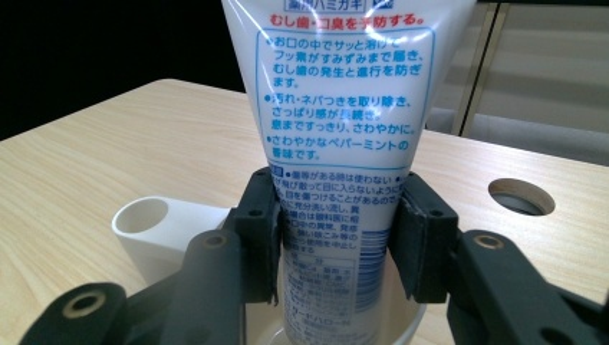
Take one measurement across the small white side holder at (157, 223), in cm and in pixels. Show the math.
Real span ≈ 3.2 cm
Opposite edges: (128, 253), (202, 204)
Apparent span = √((202 − 128)² + (253 − 204)²) = 89 px
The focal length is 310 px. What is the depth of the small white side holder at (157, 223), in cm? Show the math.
Distance from the camera = focal length × real span / apparent span = 310 × 3.2 / 89 = 11.1 cm
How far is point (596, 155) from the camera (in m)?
1.261
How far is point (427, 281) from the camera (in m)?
0.076
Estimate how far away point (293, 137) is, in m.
0.075
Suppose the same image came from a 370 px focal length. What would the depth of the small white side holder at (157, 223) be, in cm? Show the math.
Distance from the camera = focal length × real span / apparent span = 370 × 3.2 / 89 = 13.3 cm
